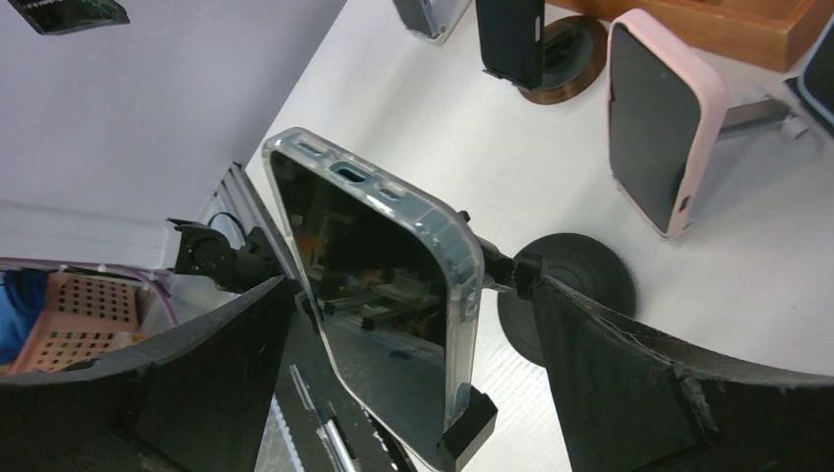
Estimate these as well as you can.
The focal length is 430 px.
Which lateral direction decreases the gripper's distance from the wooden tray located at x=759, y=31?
Right

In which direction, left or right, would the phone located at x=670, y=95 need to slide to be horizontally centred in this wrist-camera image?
Left

